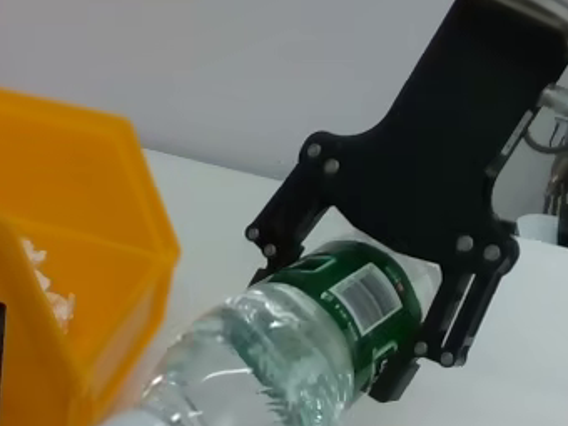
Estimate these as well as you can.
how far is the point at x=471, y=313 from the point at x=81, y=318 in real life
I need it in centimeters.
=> 20.2 cm
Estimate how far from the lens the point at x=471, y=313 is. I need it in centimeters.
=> 36.7 cm
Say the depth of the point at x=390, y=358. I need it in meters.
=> 0.365 m
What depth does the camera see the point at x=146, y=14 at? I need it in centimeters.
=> 77.9 cm
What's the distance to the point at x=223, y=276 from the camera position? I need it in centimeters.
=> 61.5 cm
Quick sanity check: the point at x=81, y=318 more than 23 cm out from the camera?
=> yes
